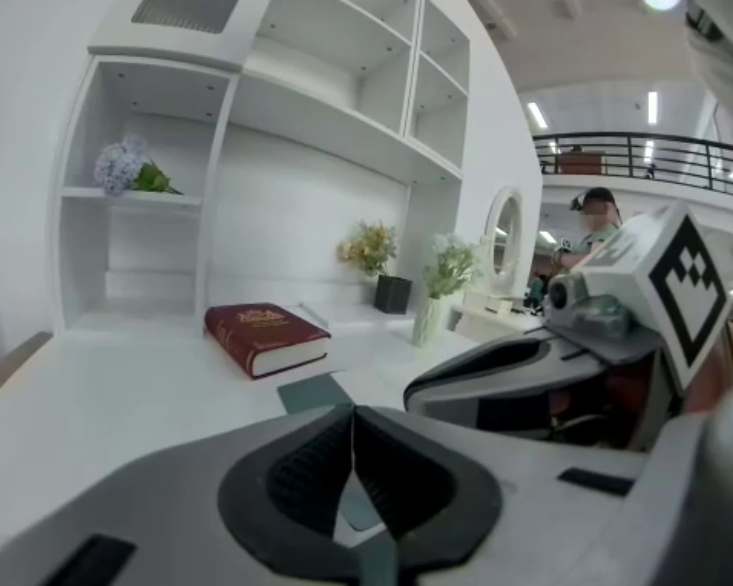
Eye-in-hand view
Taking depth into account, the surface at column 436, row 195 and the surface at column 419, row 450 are 87.5 centimetres apart.
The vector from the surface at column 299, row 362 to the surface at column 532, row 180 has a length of 244.6 centimetres.
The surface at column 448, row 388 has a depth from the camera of 11.7 centimetres.
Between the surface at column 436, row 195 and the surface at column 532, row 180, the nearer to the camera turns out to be the surface at column 436, row 195.
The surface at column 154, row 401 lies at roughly 20.2 centimetres from the camera.
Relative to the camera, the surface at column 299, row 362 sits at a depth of 37.3 centimetres.
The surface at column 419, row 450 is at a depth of 6.2 centimetres.
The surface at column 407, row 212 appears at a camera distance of 91.4 centimetres.
